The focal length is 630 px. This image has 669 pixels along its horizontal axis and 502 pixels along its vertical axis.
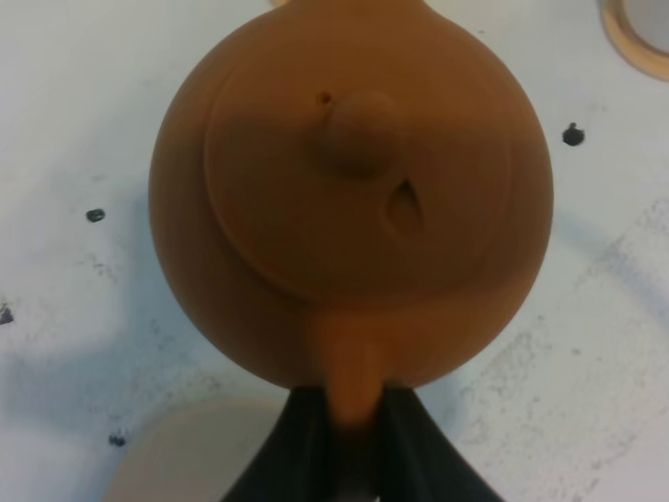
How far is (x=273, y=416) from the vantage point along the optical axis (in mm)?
257

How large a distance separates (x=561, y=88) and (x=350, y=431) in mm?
233

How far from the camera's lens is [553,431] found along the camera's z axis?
0.816ft

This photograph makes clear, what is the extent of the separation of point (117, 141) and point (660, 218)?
24.2 centimetres

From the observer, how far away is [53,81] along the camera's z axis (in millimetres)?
313

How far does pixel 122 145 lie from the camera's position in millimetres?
300

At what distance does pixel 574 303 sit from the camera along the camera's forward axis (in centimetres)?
26.1

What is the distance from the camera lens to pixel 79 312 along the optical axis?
28.1 cm

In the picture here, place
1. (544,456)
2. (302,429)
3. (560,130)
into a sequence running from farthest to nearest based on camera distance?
1. (560,130)
2. (544,456)
3. (302,429)

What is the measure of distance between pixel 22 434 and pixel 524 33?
281 mm

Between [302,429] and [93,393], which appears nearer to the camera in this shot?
[302,429]

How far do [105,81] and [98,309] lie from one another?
0.112 m

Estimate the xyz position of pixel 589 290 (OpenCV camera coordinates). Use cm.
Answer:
(10.4, 1.7, 26.2)

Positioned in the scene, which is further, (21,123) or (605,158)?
(21,123)

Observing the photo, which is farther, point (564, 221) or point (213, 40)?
point (213, 40)

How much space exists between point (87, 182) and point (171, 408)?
11.2 cm

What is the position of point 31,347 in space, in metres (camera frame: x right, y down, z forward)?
(-0.131, 0.043, 0.279)

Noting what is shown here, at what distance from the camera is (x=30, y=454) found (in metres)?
0.266

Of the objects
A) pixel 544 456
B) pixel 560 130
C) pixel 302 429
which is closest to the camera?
pixel 302 429

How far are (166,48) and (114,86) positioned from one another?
0.102ft

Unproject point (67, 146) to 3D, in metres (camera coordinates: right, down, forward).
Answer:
(-0.125, -0.048, 0.303)

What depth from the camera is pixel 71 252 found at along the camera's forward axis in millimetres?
288

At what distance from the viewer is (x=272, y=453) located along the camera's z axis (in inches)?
3.22
